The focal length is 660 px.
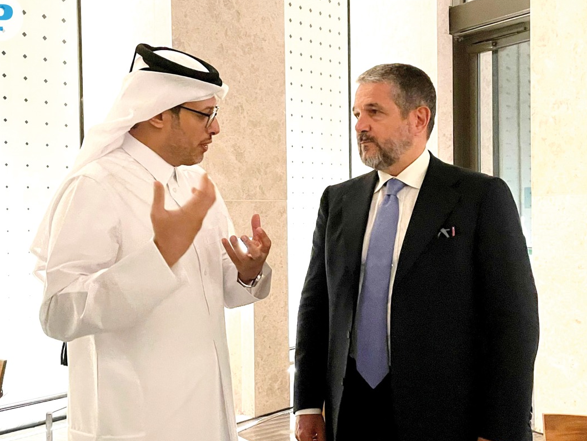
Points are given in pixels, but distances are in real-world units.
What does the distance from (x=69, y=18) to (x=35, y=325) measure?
2067 mm

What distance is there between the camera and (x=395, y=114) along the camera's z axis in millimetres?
2220

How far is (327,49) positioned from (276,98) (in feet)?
4.72

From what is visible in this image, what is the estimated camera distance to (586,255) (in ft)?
12.2

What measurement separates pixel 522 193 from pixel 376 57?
1.79 metres

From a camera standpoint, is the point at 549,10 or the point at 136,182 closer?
the point at 136,182

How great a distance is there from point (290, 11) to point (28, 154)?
255 centimetres

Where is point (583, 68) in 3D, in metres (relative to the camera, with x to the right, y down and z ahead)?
(1.64, -0.85, 3.73)

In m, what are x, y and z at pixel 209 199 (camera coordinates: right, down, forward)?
(-0.21, -0.05, 1.69)

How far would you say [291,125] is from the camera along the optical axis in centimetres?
578

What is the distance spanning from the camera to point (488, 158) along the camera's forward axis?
5540 mm

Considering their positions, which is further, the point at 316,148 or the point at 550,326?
the point at 316,148

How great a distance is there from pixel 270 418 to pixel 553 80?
9.68 feet

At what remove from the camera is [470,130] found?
5608 millimetres

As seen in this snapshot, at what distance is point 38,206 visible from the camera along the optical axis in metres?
4.39

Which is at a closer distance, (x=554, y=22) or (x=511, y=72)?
(x=554, y=22)

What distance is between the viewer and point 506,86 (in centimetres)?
545

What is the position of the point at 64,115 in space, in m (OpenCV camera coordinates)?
(-1.56, -0.71, 4.49)

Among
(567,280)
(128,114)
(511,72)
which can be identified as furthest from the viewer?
(511,72)

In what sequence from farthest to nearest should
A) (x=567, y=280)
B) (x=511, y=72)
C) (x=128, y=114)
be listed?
(x=511, y=72)
(x=567, y=280)
(x=128, y=114)

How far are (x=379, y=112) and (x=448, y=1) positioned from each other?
3.75m

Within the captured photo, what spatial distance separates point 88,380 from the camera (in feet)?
6.14

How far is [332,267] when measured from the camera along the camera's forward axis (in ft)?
7.29
